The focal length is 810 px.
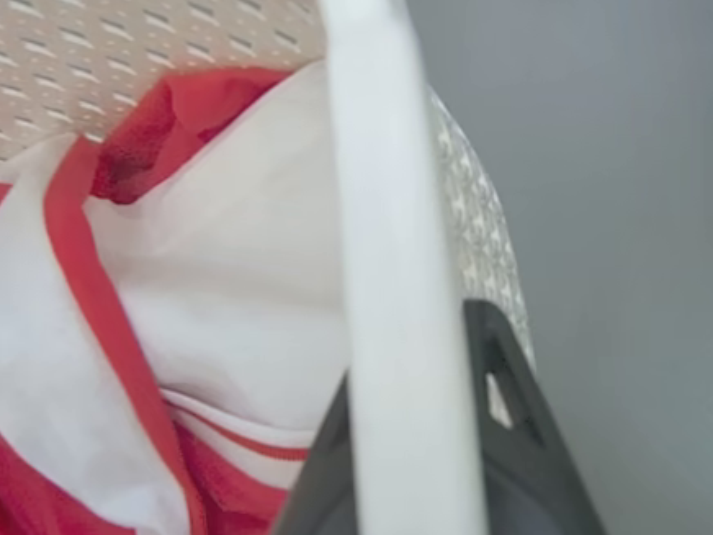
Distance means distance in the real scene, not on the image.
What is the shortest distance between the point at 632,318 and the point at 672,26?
0.154m

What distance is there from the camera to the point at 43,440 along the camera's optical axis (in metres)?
0.180

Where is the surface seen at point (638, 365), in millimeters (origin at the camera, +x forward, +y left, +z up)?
(380, -139, -48)

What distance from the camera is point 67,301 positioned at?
17.8 centimetres

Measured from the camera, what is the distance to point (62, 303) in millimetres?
178

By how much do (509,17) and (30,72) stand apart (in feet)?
1.011

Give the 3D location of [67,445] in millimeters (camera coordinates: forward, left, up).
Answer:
(180, 64, -40)

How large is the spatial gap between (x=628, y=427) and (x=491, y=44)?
0.217m

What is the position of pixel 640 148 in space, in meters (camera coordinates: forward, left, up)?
(0.396, -0.146, 0.061)

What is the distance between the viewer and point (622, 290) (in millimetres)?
388

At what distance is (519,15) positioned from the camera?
434mm

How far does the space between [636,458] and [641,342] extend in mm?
56

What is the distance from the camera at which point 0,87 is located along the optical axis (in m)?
0.195

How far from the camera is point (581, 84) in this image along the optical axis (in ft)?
1.358

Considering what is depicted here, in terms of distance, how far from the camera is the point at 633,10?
0.411 metres

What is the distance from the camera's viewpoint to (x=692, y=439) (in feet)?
1.197
